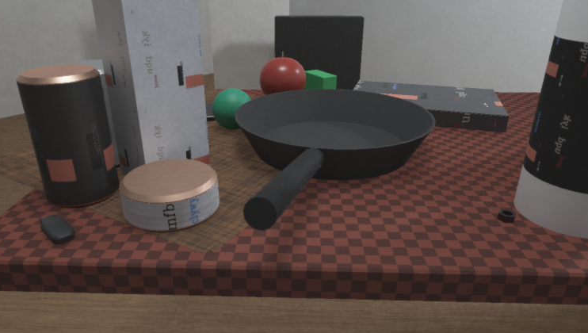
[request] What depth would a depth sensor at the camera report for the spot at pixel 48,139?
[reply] 0.364 meters
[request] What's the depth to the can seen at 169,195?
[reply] 0.347 meters
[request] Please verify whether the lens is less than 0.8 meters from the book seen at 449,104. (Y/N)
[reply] Y
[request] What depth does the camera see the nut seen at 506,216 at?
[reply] 0.377 meters
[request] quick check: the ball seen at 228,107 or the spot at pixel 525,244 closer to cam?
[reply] The spot at pixel 525,244
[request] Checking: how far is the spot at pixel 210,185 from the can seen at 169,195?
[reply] 0.038 meters
